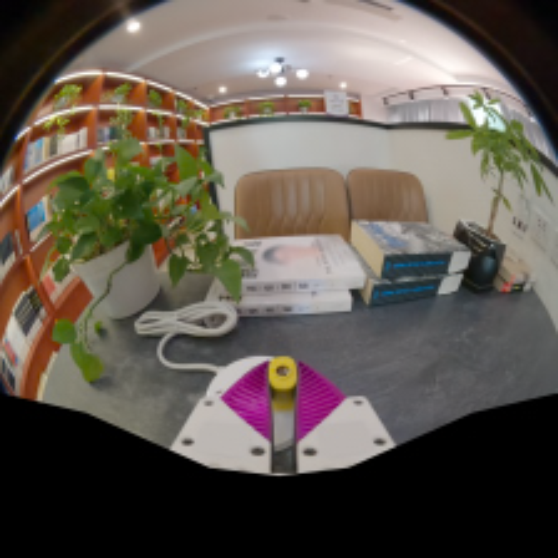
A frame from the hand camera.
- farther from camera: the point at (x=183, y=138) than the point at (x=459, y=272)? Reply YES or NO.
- YES
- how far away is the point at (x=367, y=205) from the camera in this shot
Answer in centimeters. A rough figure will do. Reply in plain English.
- The picture puts the point at (x=367, y=205) at a depth of 82 centimeters.
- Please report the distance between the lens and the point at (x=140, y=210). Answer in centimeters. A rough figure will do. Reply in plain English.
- The point at (x=140, y=210) is at a depth of 23 centimeters.
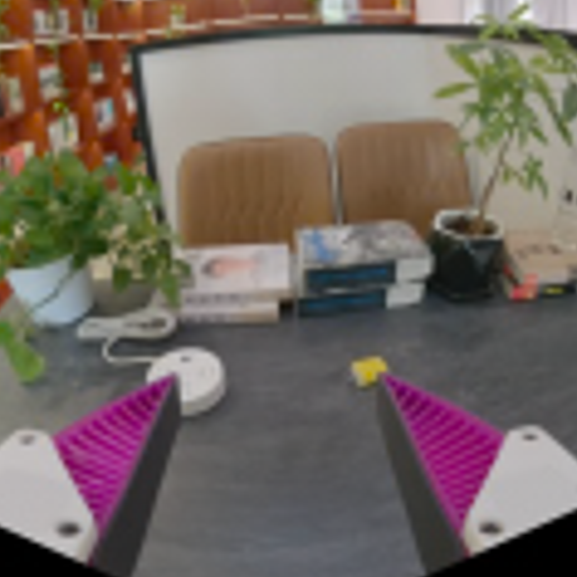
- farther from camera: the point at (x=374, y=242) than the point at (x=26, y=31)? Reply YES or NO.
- NO
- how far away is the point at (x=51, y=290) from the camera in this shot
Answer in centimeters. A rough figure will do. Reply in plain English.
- The picture puts the point at (x=51, y=290) at a depth of 62 centimeters.
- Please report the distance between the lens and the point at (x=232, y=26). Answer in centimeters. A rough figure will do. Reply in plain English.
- The point at (x=232, y=26) is at a depth of 411 centimeters.
